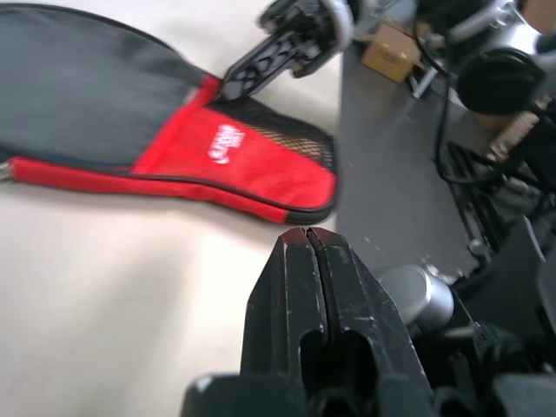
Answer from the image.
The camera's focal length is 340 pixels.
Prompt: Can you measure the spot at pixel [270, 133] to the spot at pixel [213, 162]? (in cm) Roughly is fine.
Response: 6 centimeters

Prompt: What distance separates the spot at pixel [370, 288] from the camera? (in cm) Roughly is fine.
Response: 7 centimeters

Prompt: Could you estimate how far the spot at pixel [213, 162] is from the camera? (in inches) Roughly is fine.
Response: 9 inches

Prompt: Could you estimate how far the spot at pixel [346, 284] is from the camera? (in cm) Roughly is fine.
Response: 7 centimeters

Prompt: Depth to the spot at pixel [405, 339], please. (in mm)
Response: 61 millimeters

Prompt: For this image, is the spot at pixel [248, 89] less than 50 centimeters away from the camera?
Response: Yes

